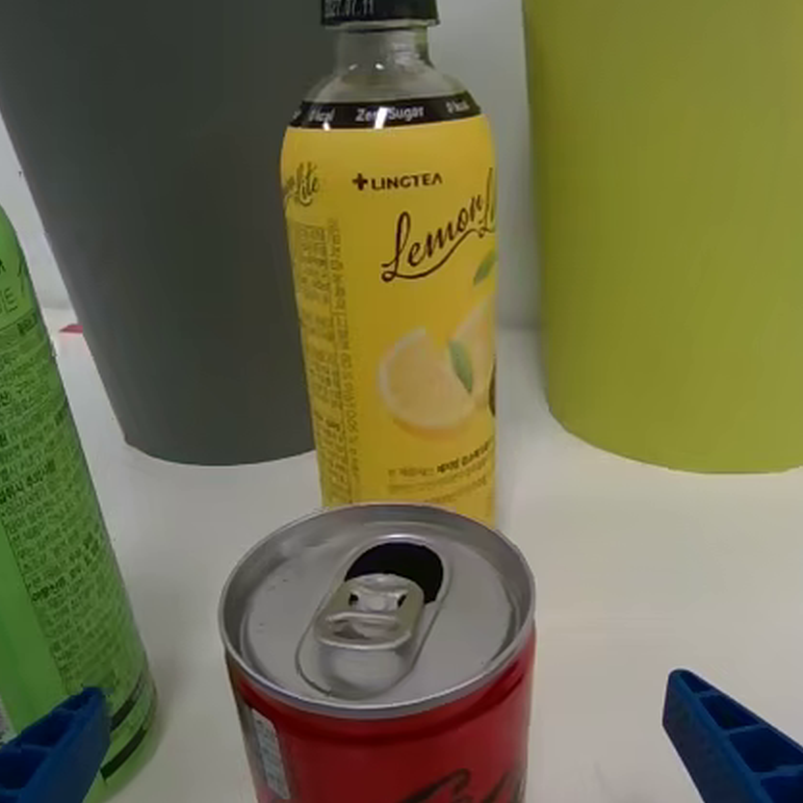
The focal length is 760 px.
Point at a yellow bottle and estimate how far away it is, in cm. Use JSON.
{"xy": [389, 191], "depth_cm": 19.8}
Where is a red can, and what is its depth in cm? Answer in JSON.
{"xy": [382, 699], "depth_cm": 10.6}
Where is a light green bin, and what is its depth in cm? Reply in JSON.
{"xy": [690, 79], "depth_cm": 26.5}
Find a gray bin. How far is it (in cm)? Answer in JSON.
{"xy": [149, 91], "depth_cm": 28.2}
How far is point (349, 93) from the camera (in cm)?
20.0
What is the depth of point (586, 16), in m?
0.28
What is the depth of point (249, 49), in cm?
27.9
